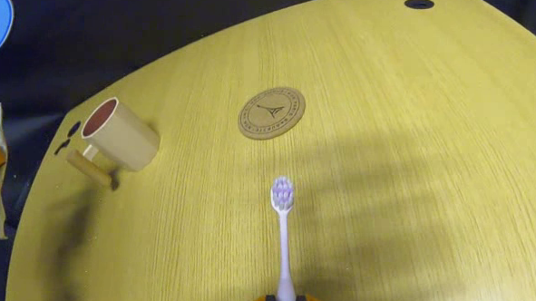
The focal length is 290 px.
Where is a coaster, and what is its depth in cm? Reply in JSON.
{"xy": [271, 111], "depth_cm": 38.1}
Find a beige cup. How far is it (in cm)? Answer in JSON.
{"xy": [120, 133], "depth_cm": 36.7}
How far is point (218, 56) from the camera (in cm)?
53.3
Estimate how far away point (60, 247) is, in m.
0.419
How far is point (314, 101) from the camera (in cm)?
36.3
